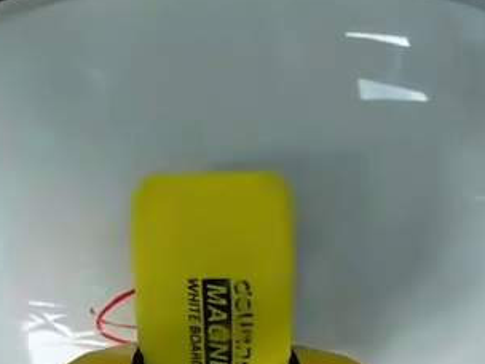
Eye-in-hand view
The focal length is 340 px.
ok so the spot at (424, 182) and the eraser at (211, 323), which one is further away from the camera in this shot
The spot at (424, 182).
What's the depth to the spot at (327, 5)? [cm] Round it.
15 cm.
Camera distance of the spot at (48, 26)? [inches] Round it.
5 in.
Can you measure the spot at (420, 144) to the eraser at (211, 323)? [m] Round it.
0.12 m.
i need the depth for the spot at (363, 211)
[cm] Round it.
13 cm.
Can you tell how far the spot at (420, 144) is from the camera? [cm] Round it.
14 cm.
